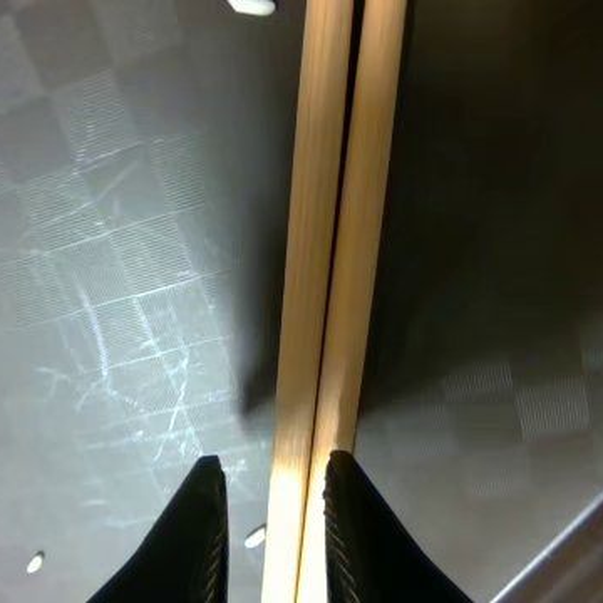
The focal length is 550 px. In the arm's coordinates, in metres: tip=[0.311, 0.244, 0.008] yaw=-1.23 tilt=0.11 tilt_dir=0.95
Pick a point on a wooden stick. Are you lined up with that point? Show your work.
Wooden stick: pixel (327, 25)
Spot straight below the gripper: (281, 465)
Error right in the image ≈ 0.006 m
Error up in the image ≈ 0.076 m
Image right, in the arm's axes = (cos(yaw), sin(yaw)) = (cos(-1.23), sin(-1.23)) = (0.334, -0.942)
Image up, in the arm's axes = (-sin(yaw), cos(yaw)) = (0.942, 0.334)
Move = error right * image right + error up * image up = 0.006 * (0.334, -0.942) + 0.076 * (0.942, 0.334) = (0.074, 0.020) m
Goal = tip + move = (0.311, 0.244) + (0.074, 0.020) = (0.385, 0.264) m
Distance to move = sqrt(0.074^2 + 0.020^2) = 0.077 m
Lined up (within 0.02 m)? 0.077 >= 0.02, so no
